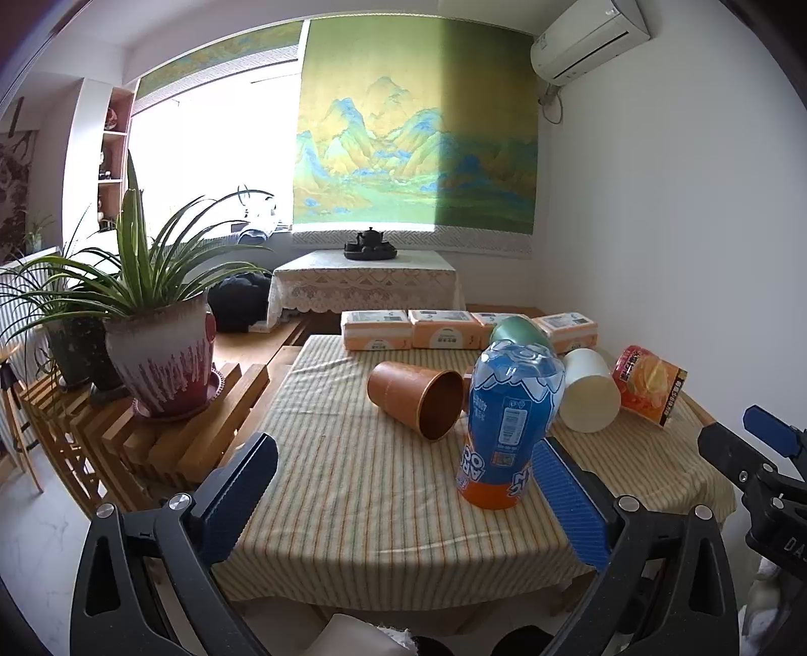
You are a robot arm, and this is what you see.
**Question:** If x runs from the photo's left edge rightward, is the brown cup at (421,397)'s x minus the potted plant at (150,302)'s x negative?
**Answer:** no

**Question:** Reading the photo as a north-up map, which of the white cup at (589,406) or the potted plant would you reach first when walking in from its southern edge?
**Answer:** the white cup

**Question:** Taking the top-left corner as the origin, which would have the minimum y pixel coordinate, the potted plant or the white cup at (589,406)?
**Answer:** the potted plant

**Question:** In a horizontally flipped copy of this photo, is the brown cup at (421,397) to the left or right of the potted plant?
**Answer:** left

